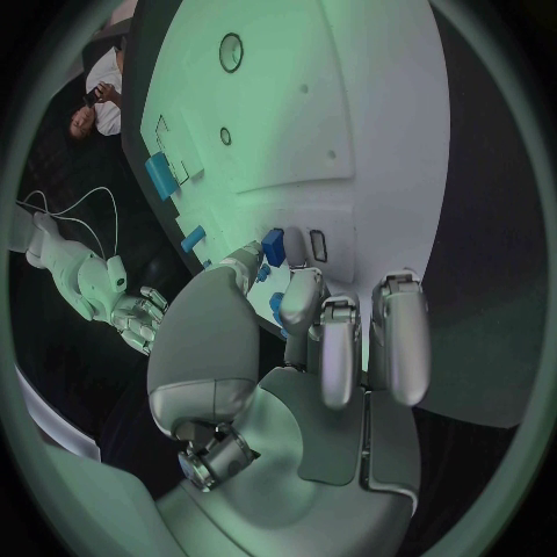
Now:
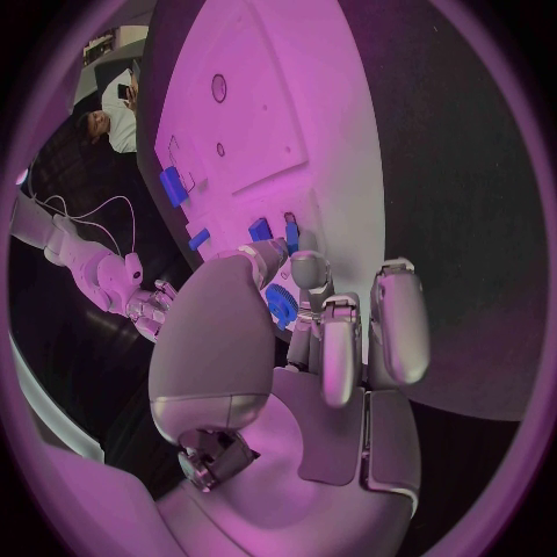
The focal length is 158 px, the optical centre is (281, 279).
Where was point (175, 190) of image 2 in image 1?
[164, 181]
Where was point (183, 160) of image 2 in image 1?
[174, 146]
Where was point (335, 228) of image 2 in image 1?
[372, 256]
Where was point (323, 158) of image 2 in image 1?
[375, 176]
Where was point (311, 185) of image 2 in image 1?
[352, 203]
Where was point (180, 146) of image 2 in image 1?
[171, 129]
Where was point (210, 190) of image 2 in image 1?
[207, 184]
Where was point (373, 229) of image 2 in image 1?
[413, 265]
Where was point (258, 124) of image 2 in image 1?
[289, 110]
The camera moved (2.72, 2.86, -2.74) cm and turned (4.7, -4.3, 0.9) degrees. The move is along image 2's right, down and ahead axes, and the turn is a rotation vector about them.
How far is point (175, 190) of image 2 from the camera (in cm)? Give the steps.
Match in image 1: (164, 181)
Lens distortion: too large to triangulate
Depth ≈ 23.1 cm
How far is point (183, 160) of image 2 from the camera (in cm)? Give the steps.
Match in image 1: (174, 146)
Lens distortion: too large to triangulate
Depth ≈ 17.0 cm
